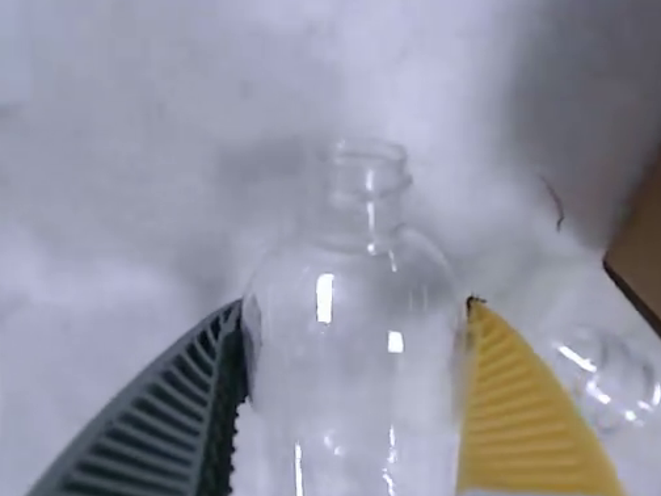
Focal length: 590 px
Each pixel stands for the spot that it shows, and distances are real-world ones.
Input: How far is it from the spot at pixel (441, 43) over to the spot at pixel (268, 1)? Tell me briefly.
Output: Just about 34 mm.
Input: How far is it from the spot at pixel (248, 349) over to the spot at pixel (319, 74)? Tell me briefly.
Output: Just about 57 mm.
Input: How far is it from the spot at pixel (104, 357) over to the spot at pixel (558, 235)? Tell me briefly.
Output: Just about 110 mm.
Input: Measure how much further back the spot at pixel (558, 235) is relative to the spot at pixel (268, 1). Tell me briefly.
Output: The spot at pixel (558, 235) sits 21 mm further back.
Input: Tell me the distance between the camera and the spot at pixel (441, 43). Tell me briefly.
Output: The spot at pixel (441, 43) sits about 115 mm away.
Input: depth of the spot at pixel (152, 137)
Tell me briefly.
Output: That's 121 mm.
